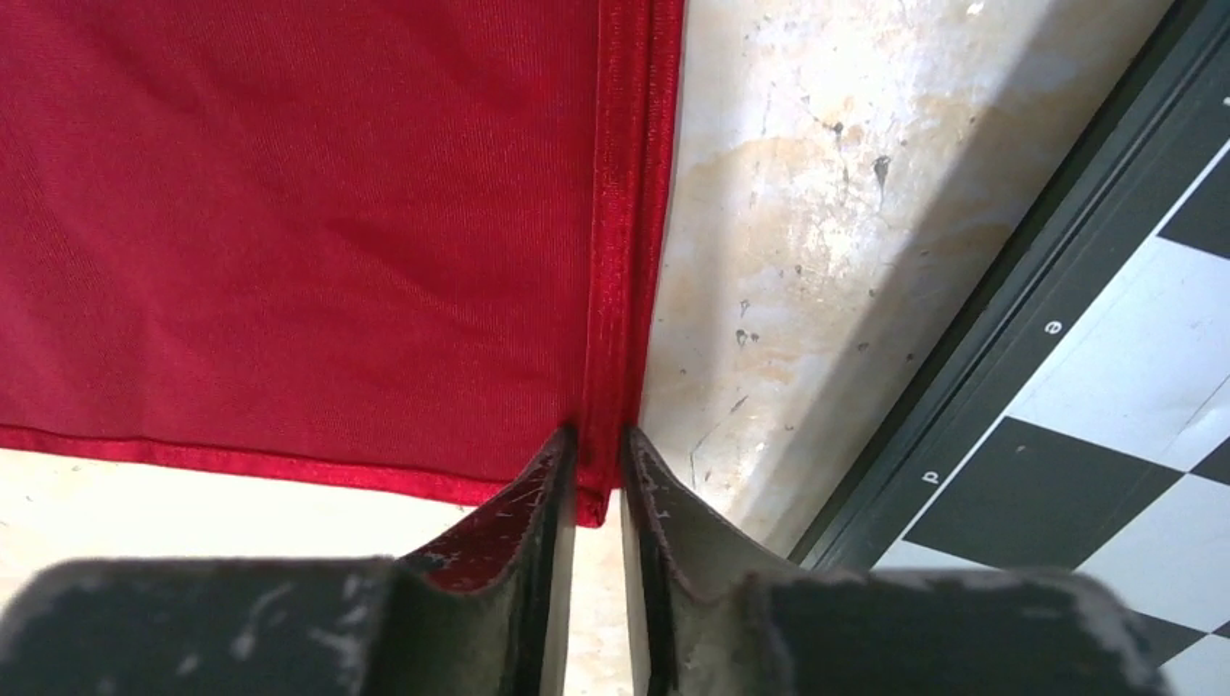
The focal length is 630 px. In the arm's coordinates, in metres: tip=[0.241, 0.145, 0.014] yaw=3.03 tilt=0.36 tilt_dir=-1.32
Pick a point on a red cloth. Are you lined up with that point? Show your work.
Red cloth: pixel (335, 189)
Where the gripper would land: (598, 438)
Error right in the image ≈ -0.053 m
Error up in the image ≈ 0.057 m
Image right, in the arm's axes = (cos(yaw), sin(yaw)) = (cos(3.03), sin(3.03)) = (-0.994, 0.111)
Image up, in the arm's axes = (-sin(yaw), cos(yaw)) = (-0.111, -0.994)
Move = error right × image right + error up × image up = -0.053 × (-0.994, 0.111) + 0.057 × (-0.111, -0.994) = (0.046, -0.063) m
New position = tip + move = (0.241, 0.145) + (0.046, -0.063) = (0.287, 0.082) m
Distance to move = √(0.046² + (-0.063)²) = 0.078 m
Lined up (within 0.02 m)? 0.078 ≥ 0.02, so no
